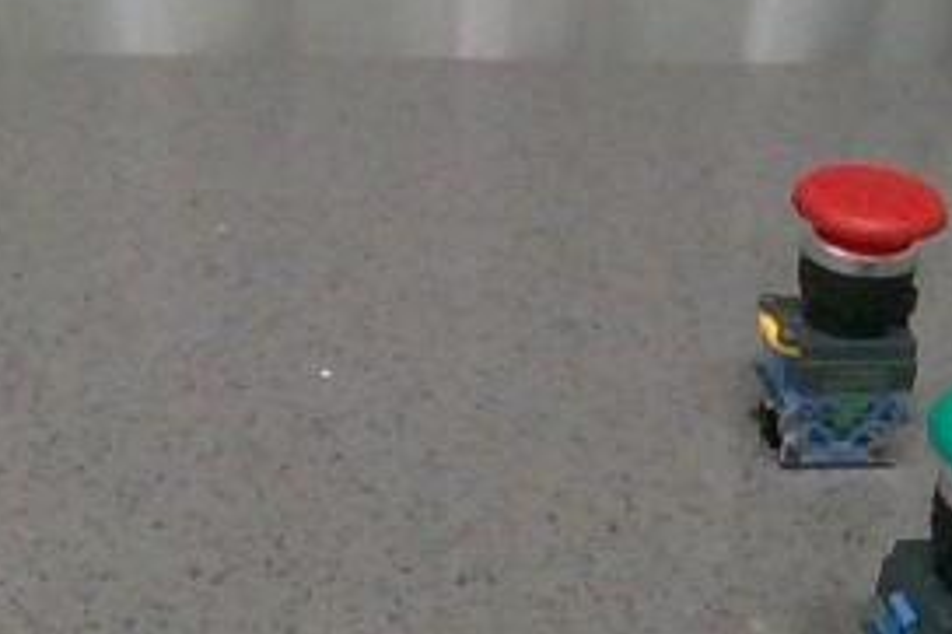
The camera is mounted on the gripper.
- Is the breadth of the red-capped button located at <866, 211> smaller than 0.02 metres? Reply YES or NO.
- NO
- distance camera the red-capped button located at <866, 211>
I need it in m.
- 0.352 metres
